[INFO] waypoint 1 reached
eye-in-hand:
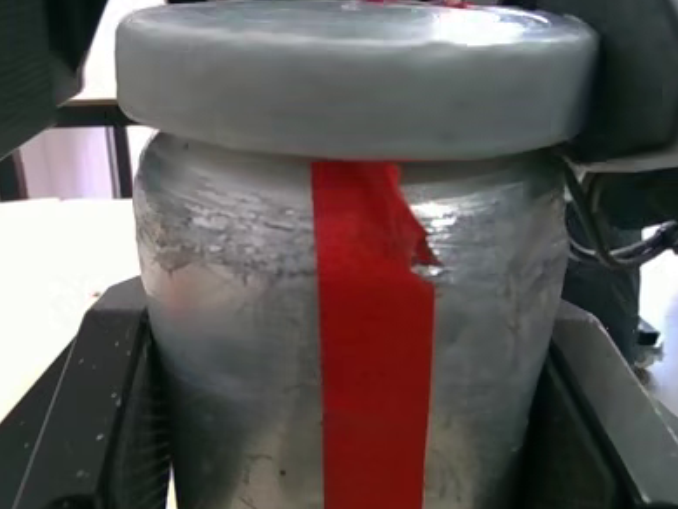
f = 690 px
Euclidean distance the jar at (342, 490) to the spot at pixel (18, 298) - 46 centimeters.
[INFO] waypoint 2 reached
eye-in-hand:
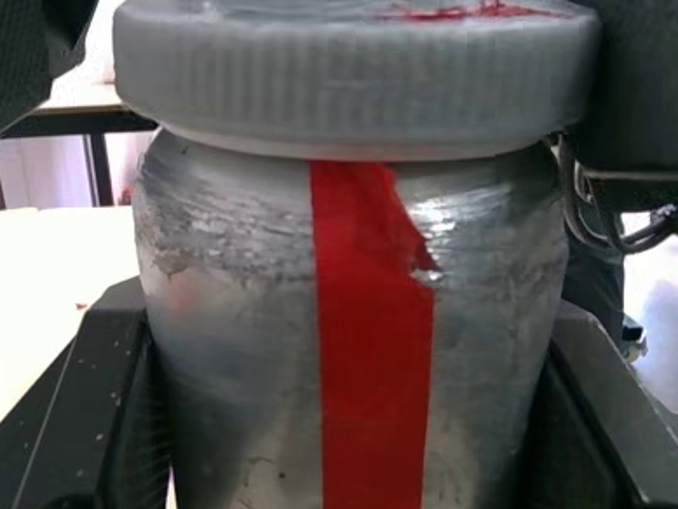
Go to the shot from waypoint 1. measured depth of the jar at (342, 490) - 7 centimeters.
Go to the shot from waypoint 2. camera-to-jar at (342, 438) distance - 6 centimeters.
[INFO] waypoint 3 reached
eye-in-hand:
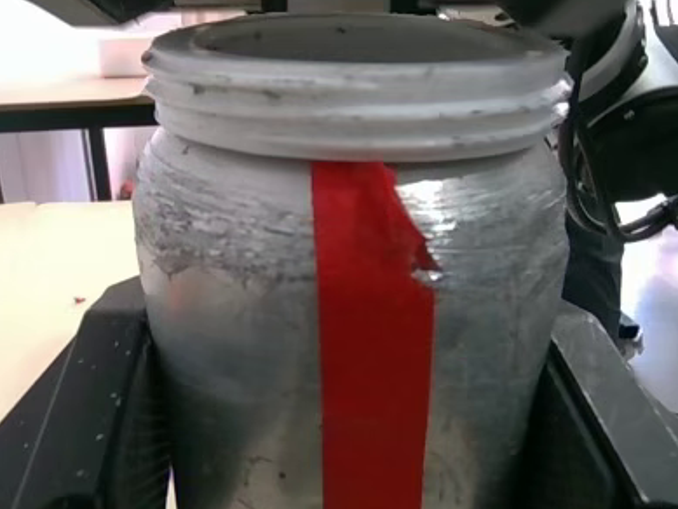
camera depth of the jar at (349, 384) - 6 centimeters.
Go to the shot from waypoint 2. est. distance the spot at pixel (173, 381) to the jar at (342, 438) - 2 centimeters.
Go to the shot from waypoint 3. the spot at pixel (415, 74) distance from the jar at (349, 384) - 3 centimeters.
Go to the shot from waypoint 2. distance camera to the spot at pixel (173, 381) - 7 centimeters.
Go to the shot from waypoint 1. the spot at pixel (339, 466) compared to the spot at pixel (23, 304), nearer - The spot at pixel (339, 466).
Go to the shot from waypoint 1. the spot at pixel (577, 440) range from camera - 7 centimeters.
